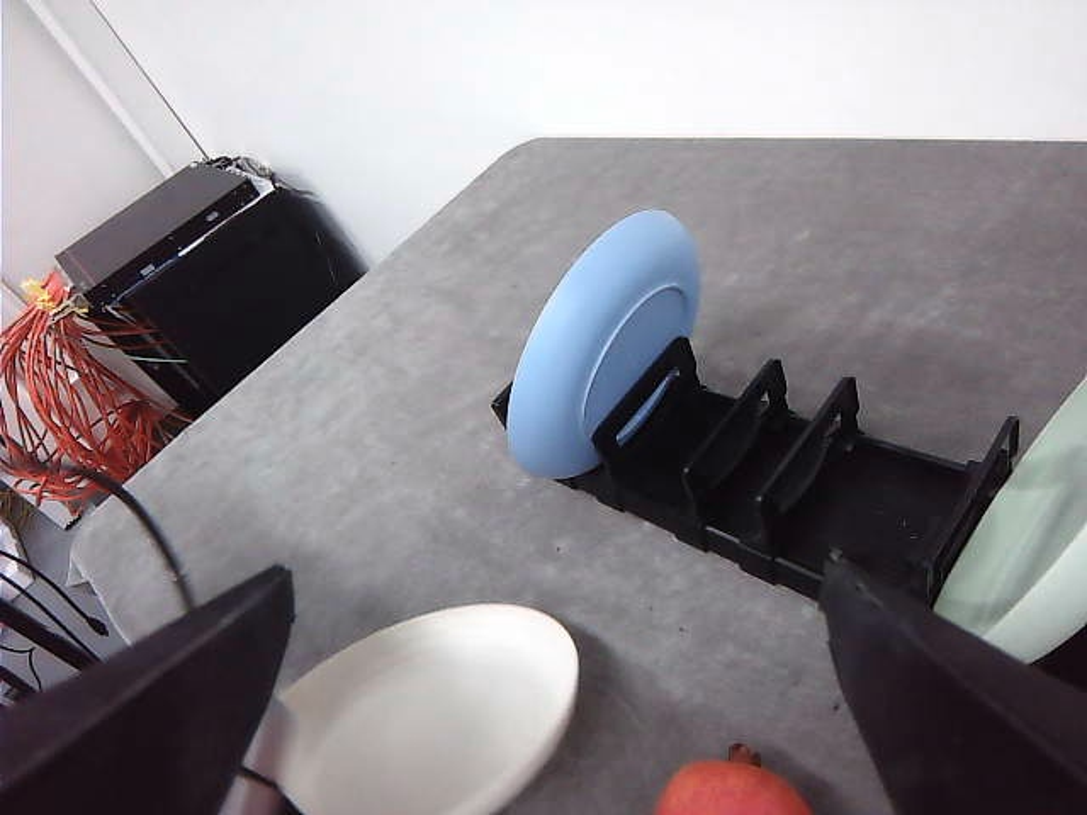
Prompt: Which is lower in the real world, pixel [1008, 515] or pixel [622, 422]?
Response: Pixel [1008, 515]

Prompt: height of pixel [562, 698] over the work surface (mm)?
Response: 32 millimetres

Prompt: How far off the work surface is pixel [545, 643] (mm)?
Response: 22 millimetres

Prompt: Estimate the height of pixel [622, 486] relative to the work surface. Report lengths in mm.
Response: 27 millimetres

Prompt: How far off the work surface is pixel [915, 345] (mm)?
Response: 0 millimetres

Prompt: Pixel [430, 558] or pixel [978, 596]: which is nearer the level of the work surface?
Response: Pixel [430, 558]

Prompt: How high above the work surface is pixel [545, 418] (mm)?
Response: 123 millimetres

